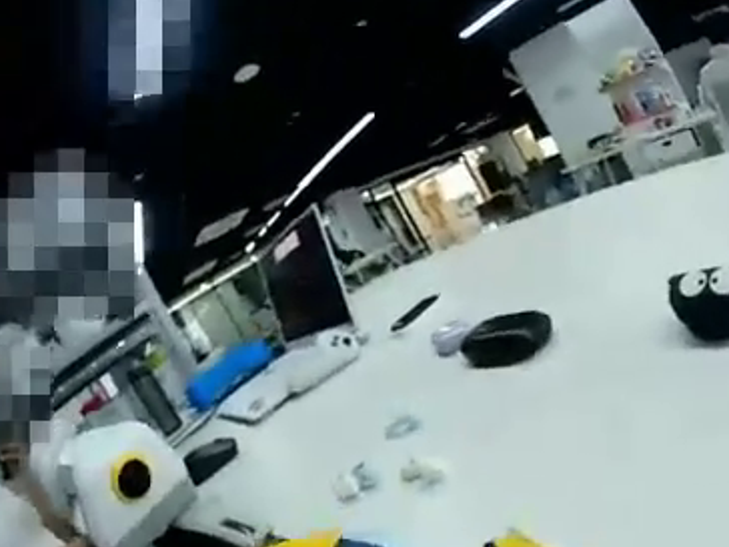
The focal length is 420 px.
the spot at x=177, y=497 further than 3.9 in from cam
Yes
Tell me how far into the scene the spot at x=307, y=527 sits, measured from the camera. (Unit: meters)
0.257 m
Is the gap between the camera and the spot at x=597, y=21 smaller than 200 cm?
No
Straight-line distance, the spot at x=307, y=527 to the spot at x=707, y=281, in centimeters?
31.7 cm
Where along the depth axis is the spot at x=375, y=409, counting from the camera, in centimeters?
40.5 cm
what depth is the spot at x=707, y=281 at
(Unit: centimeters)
19.8 cm
